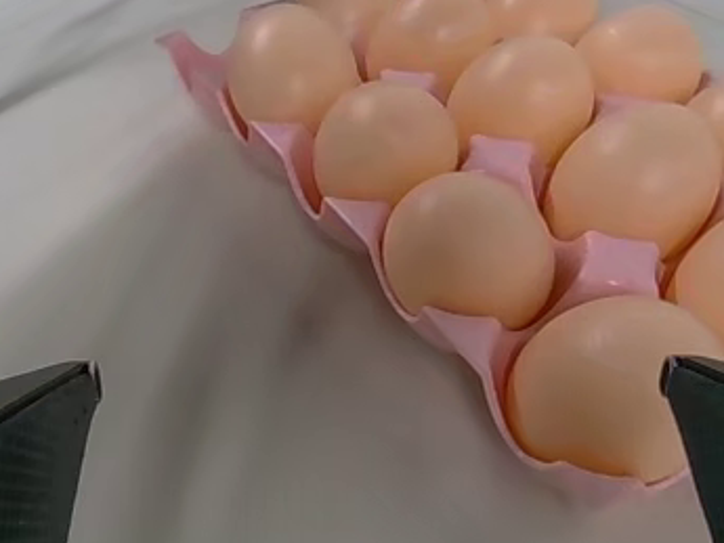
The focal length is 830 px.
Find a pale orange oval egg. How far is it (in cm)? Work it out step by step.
Position in the image: (586, 405)
Edges: (579, 465), (643, 299)
Size in the image = sqrt((643 - 579)^2 + (465 - 299)^2) = 178 px
Actual size ≈ 3.6 cm
Depth = focal length * actual size / size in the image = 830 * 3.6 / 178 = 16.8 cm
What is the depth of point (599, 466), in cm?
16.1
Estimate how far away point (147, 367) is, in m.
0.224
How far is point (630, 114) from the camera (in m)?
0.207
